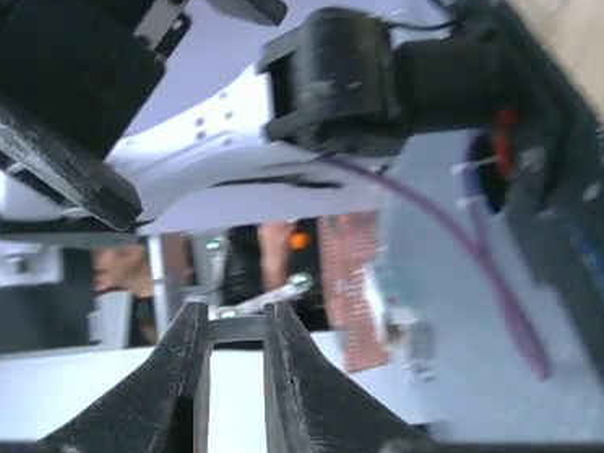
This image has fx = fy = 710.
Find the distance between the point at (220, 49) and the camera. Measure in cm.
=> Somewhere near 75.9 cm.
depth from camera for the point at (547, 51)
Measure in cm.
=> 42.0 cm from the camera.
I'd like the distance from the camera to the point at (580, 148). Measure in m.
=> The camera is 0.387 m from the point at (580, 148).
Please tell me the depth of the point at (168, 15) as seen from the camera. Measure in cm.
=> 23.0 cm, roughly.
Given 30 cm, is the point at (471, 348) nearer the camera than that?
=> No
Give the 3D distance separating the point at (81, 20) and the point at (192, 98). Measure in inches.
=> It's about 23.0 in.
